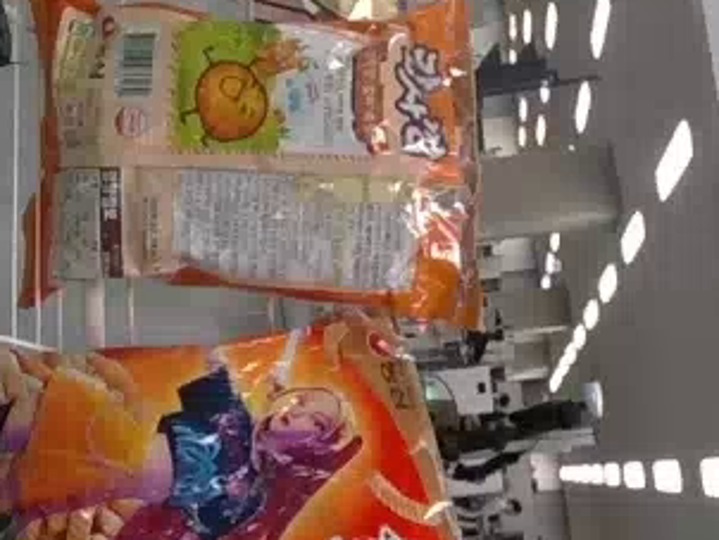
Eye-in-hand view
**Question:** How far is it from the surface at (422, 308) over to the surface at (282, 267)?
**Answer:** About 3.1 in

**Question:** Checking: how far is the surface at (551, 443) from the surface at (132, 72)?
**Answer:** About 158.1 in

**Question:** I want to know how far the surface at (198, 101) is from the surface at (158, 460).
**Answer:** About 6.8 in

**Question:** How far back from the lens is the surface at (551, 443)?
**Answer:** About 167.3 in

